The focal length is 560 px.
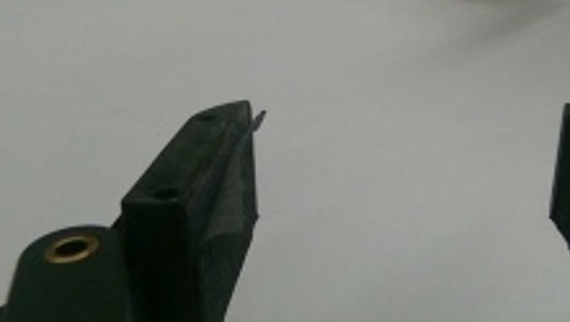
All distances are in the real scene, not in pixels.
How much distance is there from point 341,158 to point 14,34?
17.2 centimetres

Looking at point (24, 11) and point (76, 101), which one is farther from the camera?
point (24, 11)

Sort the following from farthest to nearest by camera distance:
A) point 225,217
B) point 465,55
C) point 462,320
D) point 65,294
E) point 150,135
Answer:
point 465,55, point 150,135, point 462,320, point 225,217, point 65,294

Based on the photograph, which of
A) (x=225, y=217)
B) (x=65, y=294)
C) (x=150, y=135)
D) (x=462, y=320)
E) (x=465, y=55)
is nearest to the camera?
(x=65, y=294)

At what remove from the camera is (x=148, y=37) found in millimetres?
281

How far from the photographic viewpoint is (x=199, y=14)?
0.977ft

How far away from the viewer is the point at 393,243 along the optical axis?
19.6cm

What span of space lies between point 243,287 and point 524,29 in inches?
8.55

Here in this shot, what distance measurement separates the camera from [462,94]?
0.255 meters

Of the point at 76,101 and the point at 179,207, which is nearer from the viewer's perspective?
the point at 179,207

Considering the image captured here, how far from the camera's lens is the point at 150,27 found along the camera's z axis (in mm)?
288

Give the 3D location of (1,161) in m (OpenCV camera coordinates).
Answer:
(-0.104, -0.001, 0.222)

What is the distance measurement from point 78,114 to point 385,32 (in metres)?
0.155

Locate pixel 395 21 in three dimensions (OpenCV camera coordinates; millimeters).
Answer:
(61, -76, 298)

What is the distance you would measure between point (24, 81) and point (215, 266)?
0.679 feet

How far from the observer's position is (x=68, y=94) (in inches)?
9.82

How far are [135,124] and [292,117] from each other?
0.212 feet

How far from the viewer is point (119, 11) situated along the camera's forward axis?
298 mm

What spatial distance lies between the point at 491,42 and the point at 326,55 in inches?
3.62

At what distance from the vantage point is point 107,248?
7.1 centimetres

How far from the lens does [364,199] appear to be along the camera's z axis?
21.1cm

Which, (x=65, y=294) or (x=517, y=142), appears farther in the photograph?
(x=517, y=142)

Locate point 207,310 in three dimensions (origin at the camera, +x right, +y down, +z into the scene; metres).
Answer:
(-0.010, 0.020, 0.079)
